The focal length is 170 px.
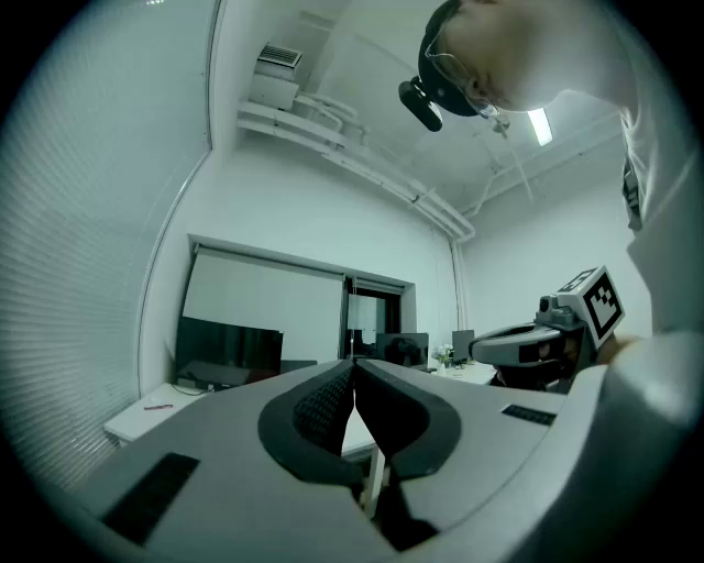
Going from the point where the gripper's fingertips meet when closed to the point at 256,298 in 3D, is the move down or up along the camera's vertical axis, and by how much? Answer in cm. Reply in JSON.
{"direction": "down", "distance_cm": 10.3}

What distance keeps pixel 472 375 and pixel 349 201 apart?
232.4 cm

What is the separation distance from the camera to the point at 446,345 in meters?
1.250

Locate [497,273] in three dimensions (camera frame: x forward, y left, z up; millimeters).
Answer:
(2195, -2405, 99)

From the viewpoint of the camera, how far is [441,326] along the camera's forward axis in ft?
6.789

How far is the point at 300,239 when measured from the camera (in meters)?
1.377

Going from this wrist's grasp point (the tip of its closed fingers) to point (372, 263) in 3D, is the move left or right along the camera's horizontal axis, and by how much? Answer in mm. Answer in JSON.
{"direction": "right", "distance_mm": 215}

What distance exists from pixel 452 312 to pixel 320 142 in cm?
285.6

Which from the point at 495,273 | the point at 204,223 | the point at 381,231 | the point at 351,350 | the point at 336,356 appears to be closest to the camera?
the point at 204,223

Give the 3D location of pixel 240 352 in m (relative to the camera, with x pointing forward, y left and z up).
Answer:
(0.822, 0.646, -0.430)

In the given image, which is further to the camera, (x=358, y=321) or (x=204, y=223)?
(x=358, y=321)

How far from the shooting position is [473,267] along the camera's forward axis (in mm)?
2576

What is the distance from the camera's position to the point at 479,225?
256.4 centimetres

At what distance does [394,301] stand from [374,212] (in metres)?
1.154

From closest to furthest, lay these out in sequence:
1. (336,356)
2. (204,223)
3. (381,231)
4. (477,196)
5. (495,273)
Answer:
(204,223) < (336,356) < (381,231) < (495,273) < (477,196)

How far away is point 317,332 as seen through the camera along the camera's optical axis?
1412 millimetres

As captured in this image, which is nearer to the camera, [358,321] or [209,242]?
[209,242]

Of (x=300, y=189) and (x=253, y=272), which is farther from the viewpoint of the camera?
(x=300, y=189)

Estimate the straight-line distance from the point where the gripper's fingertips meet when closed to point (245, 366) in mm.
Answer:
1055

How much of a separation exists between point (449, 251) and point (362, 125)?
2372 mm

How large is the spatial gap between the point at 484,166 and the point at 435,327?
2.660 meters

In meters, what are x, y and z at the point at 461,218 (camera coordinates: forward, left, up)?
(2.225, -1.726, 0.955)

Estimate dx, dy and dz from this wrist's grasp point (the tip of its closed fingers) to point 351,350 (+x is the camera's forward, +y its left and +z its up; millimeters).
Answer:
(1576, 1, -704)

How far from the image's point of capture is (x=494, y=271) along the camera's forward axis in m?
2.245

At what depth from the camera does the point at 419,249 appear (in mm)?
2203

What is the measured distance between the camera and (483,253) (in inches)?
96.44

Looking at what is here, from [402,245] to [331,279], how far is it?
1030 mm
